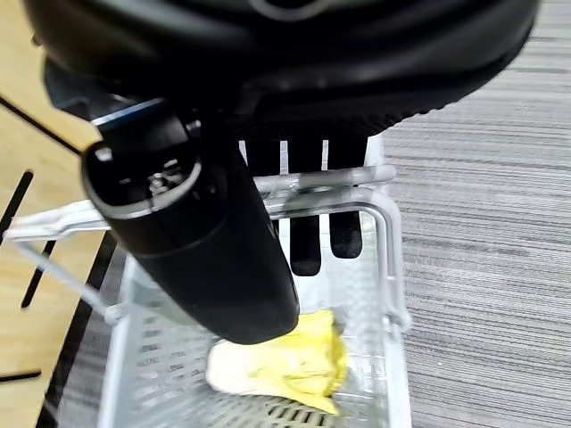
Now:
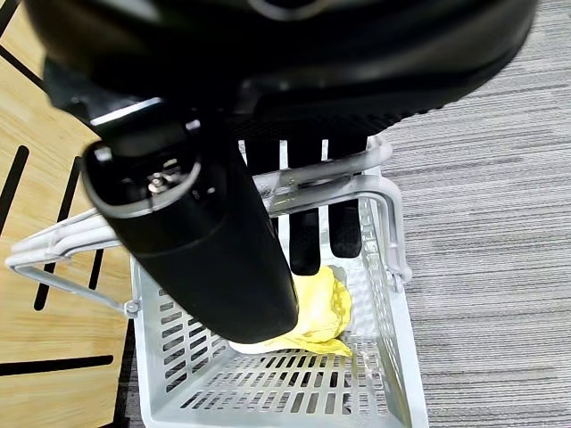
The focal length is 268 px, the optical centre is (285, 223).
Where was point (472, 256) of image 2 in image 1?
[433, 353]
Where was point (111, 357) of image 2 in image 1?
[38, 372]
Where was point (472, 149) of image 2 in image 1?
[473, 225]
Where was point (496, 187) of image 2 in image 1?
[486, 279]
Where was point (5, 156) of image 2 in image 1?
out of view
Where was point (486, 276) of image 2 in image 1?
[442, 381]
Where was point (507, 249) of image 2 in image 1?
[475, 355]
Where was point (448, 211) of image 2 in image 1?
[423, 293]
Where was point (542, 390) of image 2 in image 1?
out of view
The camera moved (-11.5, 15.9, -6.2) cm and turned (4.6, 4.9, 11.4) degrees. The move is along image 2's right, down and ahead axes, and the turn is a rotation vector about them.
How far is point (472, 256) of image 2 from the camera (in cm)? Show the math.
Match in image 1: (433, 353)
Lens distortion: small
With the camera's turn undone = (433, 353) rotated by (-4.6, -4.9, -11.4) degrees = (434, 344)
Disparity in y = 344 − 256 = 88 px
Pixels from centre = 344 − 223 = 121 px
Depth = (focal length × move down − pixels from centre × move ahead) / disparity = (268 × 15.9 − 121 × (-6.2)) / 88 = (4261.2 − (-750.2)) / 88 = 5011.4 / 88 = 56.9 cm
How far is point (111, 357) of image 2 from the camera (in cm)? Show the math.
Match in image 1: (38, 372)
Lens distortion: small
With the camera's turn undone = (38, 372) rotated by (-4.6, -4.9, -11.4) degrees = (18, 473)
Disparity in y = 473 − 357 = 116 px
Pixels from centre = 473 − 223 = 250 px
Depth = (focal length × move down − pixels from centre × move ahead) / disparity = (268 × 15.9 − 250 × (-6.2)) / 116 = (4261.2 − (-1550)) / 116 = 5811.2 / 116 = 50.1 cm
